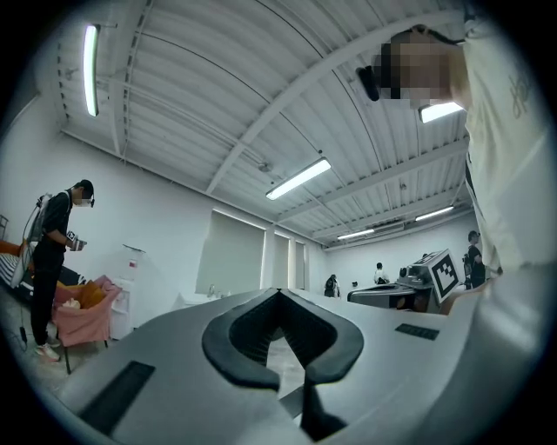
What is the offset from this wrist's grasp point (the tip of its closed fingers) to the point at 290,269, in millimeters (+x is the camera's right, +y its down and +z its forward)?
(336, 1441, 3817)

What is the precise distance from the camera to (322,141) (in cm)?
158.0

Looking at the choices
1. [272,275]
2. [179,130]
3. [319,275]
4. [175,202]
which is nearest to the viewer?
[179,130]

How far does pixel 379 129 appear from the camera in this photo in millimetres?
1257

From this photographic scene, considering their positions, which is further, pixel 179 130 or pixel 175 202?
pixel 175 202

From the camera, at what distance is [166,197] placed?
201.5cm

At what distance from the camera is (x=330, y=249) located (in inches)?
196.34

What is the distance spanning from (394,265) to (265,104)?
5480mm

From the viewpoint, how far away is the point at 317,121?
1331mm

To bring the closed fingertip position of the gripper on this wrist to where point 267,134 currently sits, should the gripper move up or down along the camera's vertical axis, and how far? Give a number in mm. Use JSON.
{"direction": "up", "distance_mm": 1212}

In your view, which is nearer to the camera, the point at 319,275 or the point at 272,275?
the point at 272,275

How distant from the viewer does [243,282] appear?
8.951 feet

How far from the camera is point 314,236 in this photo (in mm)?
4494

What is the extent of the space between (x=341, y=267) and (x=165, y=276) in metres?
5.331

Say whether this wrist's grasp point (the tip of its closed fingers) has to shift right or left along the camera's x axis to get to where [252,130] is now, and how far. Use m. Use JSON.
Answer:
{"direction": "left", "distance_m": 0.316}

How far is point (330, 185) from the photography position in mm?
2399

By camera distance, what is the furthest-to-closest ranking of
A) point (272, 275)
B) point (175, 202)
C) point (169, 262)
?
point (272, 275) → point (175, 202) → point (169, 262)

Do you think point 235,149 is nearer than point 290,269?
Yes

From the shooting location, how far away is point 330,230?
414.1cm

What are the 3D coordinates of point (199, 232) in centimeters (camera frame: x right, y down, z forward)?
(-155.4, 20.7, 233.7)

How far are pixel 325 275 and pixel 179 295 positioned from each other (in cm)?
472.1

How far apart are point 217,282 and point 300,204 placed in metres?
2.502

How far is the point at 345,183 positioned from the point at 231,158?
6.792 ft

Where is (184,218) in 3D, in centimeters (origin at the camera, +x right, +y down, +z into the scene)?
(-181.1, -6.4, 218.3)

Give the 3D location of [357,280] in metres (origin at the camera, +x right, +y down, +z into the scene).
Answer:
(2.852, 2.141, 4.154)

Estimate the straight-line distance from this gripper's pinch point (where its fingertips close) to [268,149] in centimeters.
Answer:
199.6

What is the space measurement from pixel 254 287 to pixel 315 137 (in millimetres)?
3193
